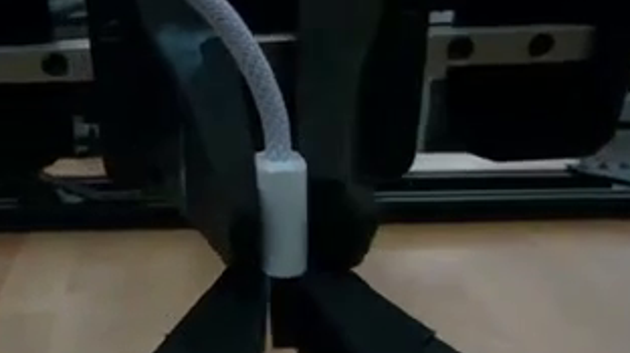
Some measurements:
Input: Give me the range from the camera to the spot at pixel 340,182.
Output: I'd estimate 10.4 centimetres.
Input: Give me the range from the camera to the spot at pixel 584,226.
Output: I'd estimate 56.2 centimetres.
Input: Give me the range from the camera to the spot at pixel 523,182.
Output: I'd estimate 61.5 centimetres.
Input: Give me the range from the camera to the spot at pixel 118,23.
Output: I'd estimate 15.5 centimetres.
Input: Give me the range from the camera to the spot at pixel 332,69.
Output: I'd estimate 12.4 centimetres.
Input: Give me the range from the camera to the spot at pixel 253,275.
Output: I'd estimate 9.4 centimetres.
